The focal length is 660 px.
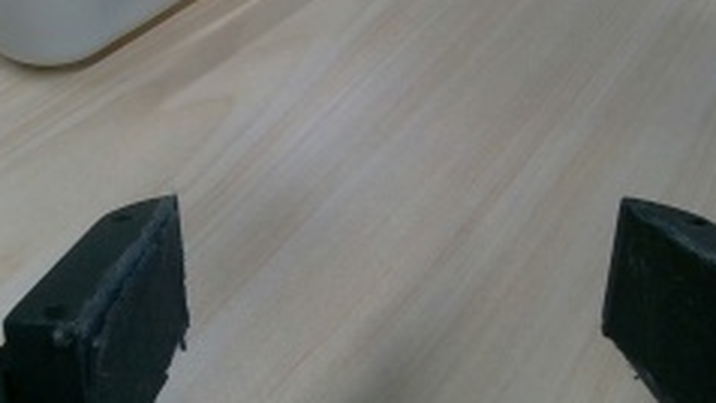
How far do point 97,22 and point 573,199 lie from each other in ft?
0.520

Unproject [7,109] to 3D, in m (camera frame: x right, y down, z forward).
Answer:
(-0.108, -0.028, 0.197)

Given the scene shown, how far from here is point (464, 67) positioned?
239 millimetres

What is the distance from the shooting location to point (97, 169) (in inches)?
7.45

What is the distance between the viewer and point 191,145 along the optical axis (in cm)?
20.0

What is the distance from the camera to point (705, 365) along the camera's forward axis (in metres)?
0.080

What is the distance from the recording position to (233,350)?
0.165m

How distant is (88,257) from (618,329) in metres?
0.075

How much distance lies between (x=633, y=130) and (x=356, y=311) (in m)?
0.126

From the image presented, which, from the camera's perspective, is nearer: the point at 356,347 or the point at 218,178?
the point at 356,347

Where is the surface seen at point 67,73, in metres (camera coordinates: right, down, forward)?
(-0.094, -0.042, 0.209)

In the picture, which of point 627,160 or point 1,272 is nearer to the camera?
point 1,272

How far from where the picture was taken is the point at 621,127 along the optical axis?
0.233 meters

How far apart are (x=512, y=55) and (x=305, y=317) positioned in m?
0.133

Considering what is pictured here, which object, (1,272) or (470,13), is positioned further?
(470,13)

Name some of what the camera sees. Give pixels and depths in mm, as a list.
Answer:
- tabletop (425, 94): 228 mm

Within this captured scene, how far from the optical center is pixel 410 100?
22.5cm

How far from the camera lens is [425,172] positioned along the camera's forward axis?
0.208 metres
